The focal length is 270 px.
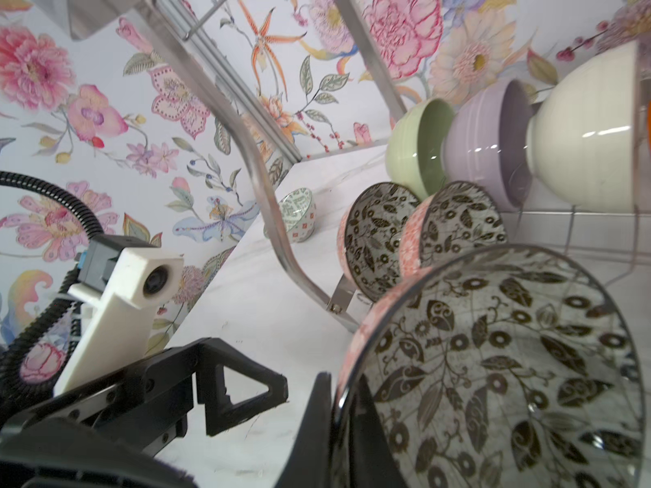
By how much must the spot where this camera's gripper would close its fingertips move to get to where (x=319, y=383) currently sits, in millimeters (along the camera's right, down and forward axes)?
(-5, -5, -9)

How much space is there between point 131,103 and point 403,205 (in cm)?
63.7

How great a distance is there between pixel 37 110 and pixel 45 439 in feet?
2.110

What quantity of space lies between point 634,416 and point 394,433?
91 mm

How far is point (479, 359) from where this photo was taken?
0.133 metres

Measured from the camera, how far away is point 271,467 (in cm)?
31.4

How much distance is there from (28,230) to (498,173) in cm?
75.4

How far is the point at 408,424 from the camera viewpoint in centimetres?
12.0

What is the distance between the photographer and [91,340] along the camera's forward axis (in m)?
0.168

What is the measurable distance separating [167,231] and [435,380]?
0.697m

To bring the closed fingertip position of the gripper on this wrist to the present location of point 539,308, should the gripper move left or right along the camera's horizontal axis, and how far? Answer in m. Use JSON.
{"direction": "right", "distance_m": 0.087}

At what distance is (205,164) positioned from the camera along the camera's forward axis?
2.329 ft

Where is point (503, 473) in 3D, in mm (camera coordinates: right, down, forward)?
(79, 94, 121)

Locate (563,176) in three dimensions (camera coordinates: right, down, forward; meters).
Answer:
(0.178, -0.048, 0.193)

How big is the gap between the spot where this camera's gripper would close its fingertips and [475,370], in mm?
80

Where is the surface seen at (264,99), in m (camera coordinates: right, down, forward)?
(-0.165, -0.370, 0.731)

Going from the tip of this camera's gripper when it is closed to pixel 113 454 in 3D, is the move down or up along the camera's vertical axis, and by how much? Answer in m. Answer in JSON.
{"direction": "down", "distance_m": 0.036}

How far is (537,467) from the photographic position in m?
0.121

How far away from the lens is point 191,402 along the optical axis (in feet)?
0.747

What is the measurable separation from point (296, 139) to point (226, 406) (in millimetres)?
706

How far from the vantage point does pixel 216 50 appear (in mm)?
669

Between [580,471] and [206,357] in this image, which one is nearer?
[580,471]

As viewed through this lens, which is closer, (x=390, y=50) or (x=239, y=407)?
(x=239, y=407)

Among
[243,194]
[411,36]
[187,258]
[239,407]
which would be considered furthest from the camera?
[243,194]

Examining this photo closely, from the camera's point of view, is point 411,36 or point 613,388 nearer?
point 613,388

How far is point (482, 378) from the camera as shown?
13.2 cm

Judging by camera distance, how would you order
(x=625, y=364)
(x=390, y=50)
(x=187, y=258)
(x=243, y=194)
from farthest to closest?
(x=243, y=194), (x=187, y=258), (x=390, y=50), (x=625, y=364)
